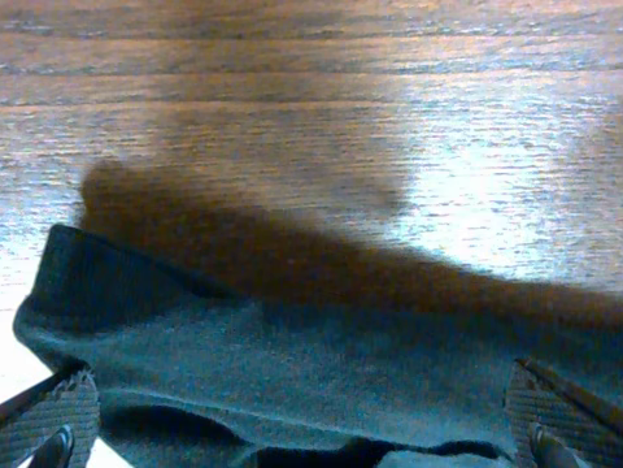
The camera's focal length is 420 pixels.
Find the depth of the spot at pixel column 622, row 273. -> Approximately 13.1 centimeters.
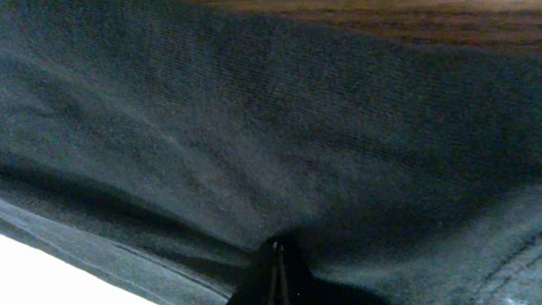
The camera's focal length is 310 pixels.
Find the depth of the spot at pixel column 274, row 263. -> Approximately 7.8 centimeters.
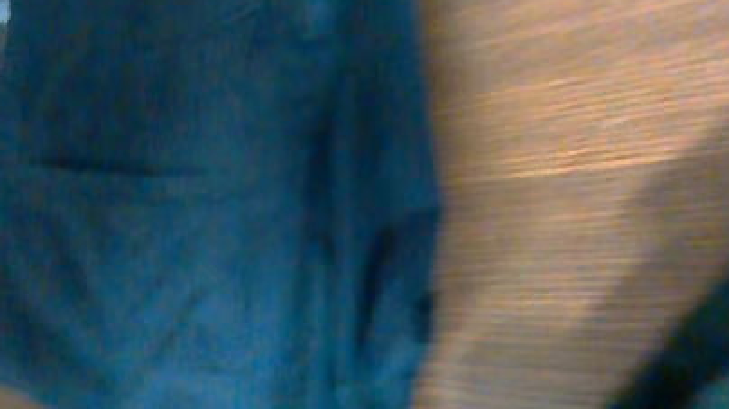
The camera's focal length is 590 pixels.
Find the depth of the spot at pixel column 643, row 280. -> Approximately 18.7 centimeters.
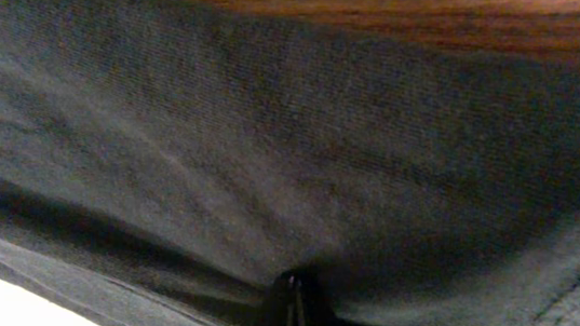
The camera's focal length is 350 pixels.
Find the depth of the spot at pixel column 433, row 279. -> Approximately 7.5 centimeters.
